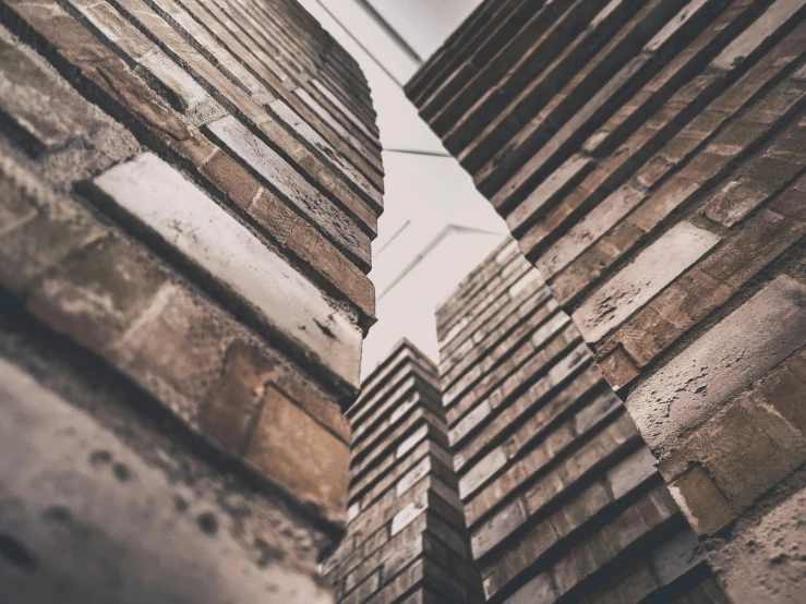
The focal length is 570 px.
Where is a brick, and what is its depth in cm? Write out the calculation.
Position in the image: (233, 260)
Endpoints: (118, 166), (358, 360)
Span in pixels = sqrt((358 - 118)**2 + (360 - 166)**2) = 309 px
Actual span ~ 17.5 cm
Distance = focal length * actual span / span in pixels = 570 * 17.5 / 309 = 32.3 cm
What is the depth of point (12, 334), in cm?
22.1
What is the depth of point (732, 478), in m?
0.41
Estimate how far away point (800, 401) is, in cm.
39.6
